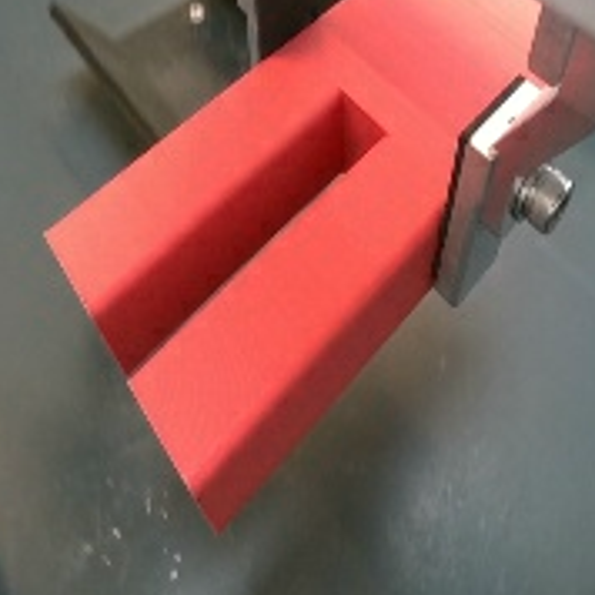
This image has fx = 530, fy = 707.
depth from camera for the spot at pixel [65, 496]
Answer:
20.3cm
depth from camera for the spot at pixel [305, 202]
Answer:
15.9cm
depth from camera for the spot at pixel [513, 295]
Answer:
23.9cm
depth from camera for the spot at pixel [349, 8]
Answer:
15.6cm
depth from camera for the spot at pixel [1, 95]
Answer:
30.6cm
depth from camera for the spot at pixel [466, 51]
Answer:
14.4cm
